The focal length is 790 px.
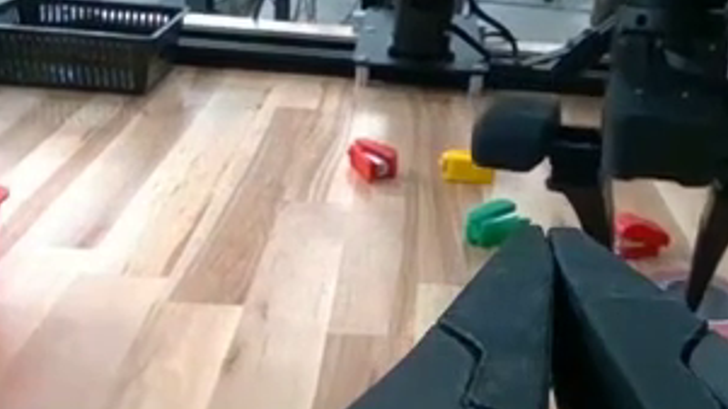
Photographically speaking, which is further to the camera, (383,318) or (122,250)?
(122,250)

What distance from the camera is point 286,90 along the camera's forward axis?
71.8 centimetres

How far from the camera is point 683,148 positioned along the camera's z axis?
31.6 cm

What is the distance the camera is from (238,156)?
590 mm

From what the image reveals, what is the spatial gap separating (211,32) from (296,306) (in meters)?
0.434

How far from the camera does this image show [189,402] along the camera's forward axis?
1.166 ft

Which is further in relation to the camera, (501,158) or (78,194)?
(78,194)

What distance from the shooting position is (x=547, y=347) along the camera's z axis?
74 millimetres

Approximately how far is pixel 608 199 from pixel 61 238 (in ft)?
1.011

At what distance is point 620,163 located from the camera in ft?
1.071

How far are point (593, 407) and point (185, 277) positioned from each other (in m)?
0.386

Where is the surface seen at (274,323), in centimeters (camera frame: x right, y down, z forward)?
(-4.3, 5.8, 40.8)

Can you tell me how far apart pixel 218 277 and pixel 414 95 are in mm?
329

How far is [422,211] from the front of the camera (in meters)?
0.522

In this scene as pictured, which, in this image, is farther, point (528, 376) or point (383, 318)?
point (383, 318)

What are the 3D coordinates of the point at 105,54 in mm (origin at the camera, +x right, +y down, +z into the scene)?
(-204, -121, 654)

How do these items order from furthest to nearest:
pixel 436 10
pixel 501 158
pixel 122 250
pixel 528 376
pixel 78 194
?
pixel 436 10, pixel 78 194, pixel 122 250, pixel 501 158, pixel 528 376

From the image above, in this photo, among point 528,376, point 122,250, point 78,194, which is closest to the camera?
point 528,376

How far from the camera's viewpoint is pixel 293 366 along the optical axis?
0.378 m

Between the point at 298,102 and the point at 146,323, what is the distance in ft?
1.073

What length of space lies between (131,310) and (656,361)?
376 mm

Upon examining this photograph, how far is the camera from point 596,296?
0.267 ft

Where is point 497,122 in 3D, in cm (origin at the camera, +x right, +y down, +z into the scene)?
(6.9, -4.2, 39.7)
